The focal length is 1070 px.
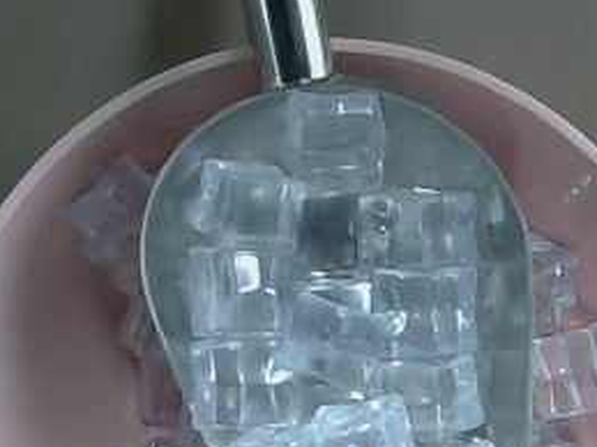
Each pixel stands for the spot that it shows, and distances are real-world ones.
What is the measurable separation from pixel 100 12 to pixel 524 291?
0.601ft

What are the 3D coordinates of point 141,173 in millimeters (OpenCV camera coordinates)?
(-44, -14, 298)

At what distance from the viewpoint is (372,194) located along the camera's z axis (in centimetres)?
27.8

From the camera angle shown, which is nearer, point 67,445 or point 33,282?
point 33,282

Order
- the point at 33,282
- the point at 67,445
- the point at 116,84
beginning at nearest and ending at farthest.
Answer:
1. the point at 33,282
2. the point at 67,445
3. the point at 116,84

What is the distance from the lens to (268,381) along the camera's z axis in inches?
10.97

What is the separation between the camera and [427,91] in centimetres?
27.9

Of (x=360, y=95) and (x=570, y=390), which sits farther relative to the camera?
(x=570, y=390)

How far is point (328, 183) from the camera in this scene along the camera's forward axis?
27.8 centimetres

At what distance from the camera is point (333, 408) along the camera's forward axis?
0.276m

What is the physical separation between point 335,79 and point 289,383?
3.14 inches

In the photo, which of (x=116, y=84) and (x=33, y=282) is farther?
(x=116, y=84)

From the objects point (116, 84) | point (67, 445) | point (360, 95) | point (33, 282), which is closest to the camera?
point (360, 95)

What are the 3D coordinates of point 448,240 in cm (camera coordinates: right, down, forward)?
(3.9, 0.5, 27.8)

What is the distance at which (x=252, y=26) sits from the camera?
25.3cm

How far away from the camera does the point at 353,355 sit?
0.910 feet

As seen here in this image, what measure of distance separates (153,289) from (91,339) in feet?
0.215

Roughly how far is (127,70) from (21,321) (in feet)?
0.364

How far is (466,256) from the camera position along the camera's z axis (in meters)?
0.278

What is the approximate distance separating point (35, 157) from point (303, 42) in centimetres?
15.2

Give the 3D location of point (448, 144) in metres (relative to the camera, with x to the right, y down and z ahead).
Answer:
(0.038, -0.020, 0.274)

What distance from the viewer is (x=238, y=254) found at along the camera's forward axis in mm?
281

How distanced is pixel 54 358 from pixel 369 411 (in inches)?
3.93
